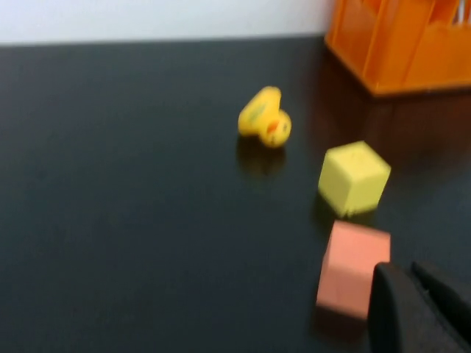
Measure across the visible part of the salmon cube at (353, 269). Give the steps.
Actual span: about 5.8 cm
Opposite edges: (340, 313), (366, 227)
Span in the image = sqrt((366 - 340)^2 + (313 - 227)^2) = 90 px
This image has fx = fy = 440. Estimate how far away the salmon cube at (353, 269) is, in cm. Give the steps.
Distance = focal length * actual span / span in the image = 440 * 5.8 / 90 = 28.4 cm
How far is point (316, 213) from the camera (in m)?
0.355
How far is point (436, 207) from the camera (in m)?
0.374
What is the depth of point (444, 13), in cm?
45.1
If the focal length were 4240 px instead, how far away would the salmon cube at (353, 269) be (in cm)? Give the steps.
Distance = focal length * actual span / span in the image = 4240 * 5.8 / 90 = 273.2 cm
